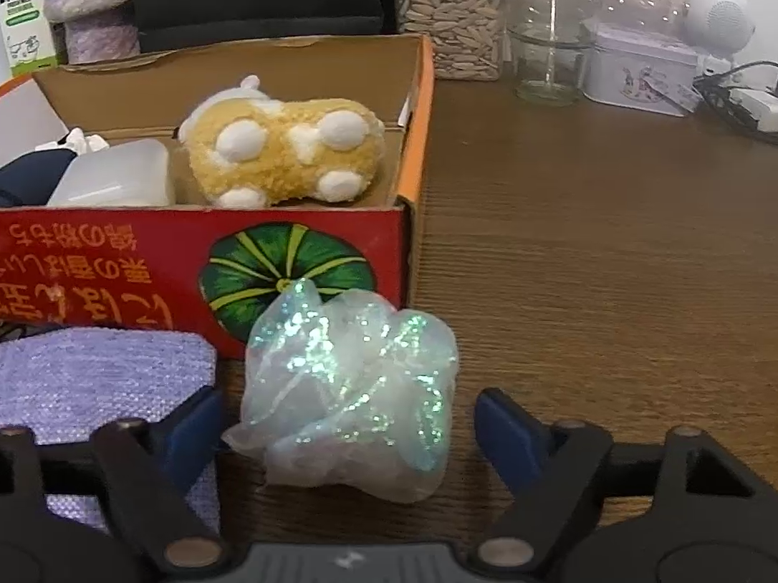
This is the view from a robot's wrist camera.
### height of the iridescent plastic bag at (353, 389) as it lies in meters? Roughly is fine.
It stands 0.06 m high.

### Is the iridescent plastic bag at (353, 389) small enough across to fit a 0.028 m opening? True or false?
False

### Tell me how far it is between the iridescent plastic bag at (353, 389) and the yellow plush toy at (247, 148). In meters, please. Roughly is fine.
Roughly 0.17 m in a straight line.

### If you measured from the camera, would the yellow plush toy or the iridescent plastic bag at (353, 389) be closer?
The iridescent plastic bag is closest.

